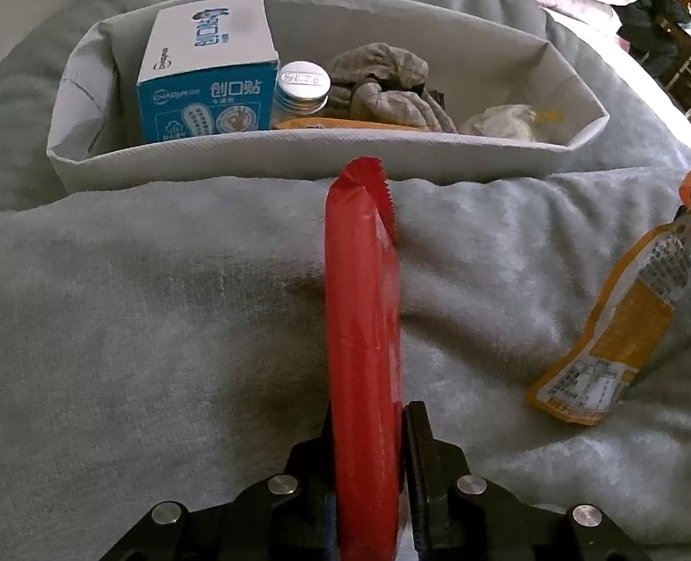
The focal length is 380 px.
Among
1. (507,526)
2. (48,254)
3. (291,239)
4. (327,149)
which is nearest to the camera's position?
(507,526)

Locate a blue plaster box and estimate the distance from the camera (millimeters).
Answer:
[204,74], 135 millimeters

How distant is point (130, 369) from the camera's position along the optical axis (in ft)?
0.308

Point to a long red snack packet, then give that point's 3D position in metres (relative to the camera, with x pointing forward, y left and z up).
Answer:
[361,339], at (0.076, -0.003, -0.012)

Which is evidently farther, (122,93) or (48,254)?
(122,93)

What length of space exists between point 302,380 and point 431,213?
86mm

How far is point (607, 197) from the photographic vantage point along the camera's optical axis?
0.565 ft

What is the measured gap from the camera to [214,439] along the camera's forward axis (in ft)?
0.323

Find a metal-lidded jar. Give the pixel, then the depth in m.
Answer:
(303,86), 0.191 m

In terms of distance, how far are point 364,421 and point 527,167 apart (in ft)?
0.570

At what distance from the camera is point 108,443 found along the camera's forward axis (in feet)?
0.271

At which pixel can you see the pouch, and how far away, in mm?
(608,339), 127 mm

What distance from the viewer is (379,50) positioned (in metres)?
0.202

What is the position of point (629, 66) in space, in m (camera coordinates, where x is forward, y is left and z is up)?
(0.672, -0.730, 0.598)

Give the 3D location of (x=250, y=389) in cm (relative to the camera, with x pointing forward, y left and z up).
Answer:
(10.9, 2.9, -3.2)

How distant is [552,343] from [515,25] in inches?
16.22

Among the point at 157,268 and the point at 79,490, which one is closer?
the point at 79,490

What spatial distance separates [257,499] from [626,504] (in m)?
0.143

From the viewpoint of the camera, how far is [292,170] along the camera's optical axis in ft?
0.503

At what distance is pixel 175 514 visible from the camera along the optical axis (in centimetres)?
6.3

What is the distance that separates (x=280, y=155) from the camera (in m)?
0.146

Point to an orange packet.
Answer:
(350, 124)

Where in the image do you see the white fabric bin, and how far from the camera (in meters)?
(306, 159), 0.152 meters
